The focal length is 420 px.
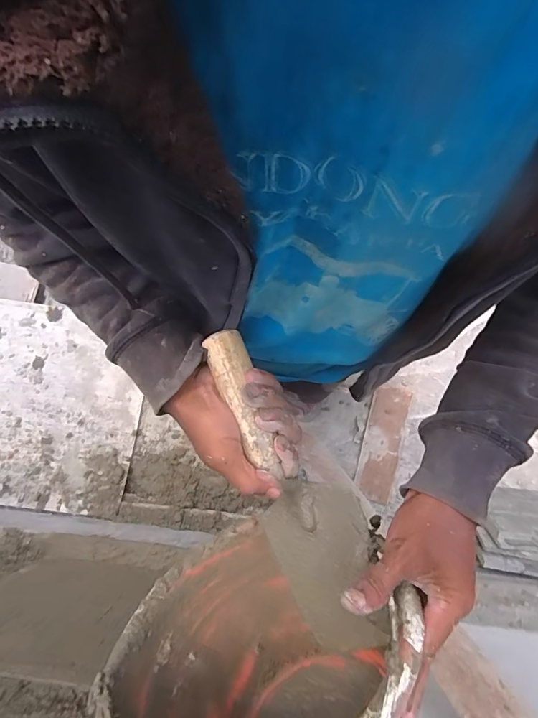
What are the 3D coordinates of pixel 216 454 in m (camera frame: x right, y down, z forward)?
(-0.040, 0.073, 0.320)

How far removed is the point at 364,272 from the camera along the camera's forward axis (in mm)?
264

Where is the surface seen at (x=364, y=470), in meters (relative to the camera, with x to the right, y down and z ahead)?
(0.278, 0.326, 1.228)

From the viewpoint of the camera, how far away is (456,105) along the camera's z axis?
16.4 centimetres

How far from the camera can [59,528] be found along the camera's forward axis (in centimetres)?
107.1

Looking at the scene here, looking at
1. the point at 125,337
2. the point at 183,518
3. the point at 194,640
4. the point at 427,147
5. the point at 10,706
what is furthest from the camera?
the point at 183,518

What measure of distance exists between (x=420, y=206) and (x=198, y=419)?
0.718 feet

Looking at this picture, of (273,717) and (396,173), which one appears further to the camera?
(273,717)

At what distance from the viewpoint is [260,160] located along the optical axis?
0.652 feet

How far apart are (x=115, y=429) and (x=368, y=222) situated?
1.189 metres

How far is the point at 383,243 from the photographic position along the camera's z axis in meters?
0.235

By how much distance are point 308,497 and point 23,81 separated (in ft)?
1.106

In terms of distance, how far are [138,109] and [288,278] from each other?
171 millimetres

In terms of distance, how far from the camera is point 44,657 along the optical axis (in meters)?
0.589

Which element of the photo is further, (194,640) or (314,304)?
(194,640)

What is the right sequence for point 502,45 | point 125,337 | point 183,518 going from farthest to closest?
point 183,518
point 125,337
point 502,45

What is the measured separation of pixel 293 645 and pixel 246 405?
303mm

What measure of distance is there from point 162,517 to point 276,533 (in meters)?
0.890

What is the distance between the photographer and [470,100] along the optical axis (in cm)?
16.3

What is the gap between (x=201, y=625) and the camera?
1.357 ft

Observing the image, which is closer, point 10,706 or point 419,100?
point 419,100

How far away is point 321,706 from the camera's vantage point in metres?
0.411

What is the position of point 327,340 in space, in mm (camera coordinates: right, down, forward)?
(54, -17, 387)
